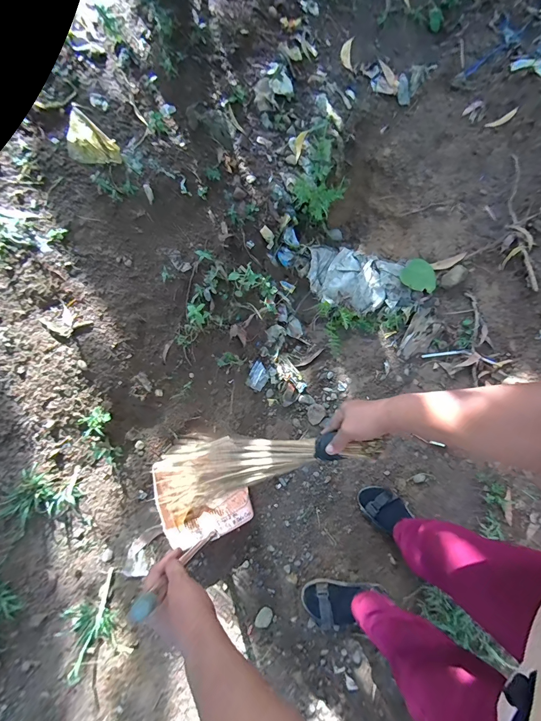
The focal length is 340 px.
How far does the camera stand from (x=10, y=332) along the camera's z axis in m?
0.99

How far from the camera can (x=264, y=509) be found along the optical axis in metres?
1.04

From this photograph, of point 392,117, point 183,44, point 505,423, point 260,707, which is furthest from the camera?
point 392,117

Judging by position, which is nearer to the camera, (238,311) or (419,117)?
(238,311)

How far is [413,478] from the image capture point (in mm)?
1069

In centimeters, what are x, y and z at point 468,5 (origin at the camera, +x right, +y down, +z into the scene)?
(84.8, -152.2, 144.2)

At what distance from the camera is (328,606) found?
0.94 meters

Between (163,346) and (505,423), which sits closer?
(505,423)

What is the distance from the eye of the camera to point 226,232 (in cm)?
112.5

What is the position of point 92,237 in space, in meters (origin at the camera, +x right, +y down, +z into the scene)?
(-0.539, -0.375, 1.021)

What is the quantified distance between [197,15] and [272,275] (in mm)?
928

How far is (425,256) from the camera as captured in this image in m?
1.21

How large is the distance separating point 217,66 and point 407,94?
747 millimetres

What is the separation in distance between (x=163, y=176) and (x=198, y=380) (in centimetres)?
65.7

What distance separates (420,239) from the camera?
1251 mm

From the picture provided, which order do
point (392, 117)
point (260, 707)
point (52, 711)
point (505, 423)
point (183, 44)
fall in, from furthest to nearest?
point (392, 117)
point (183, 44)
point (52, 711)
point (505, 423)
point (260, 707)

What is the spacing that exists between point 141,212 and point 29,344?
1.702 feet

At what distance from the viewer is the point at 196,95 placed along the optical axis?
1.12 meters

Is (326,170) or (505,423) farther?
(326,170)

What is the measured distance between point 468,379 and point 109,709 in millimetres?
1438

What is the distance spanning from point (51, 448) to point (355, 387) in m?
0.98

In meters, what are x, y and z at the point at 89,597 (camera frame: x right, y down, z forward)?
(-0.521, 0.684, 0.970)

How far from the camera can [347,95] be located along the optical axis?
128.0 cm
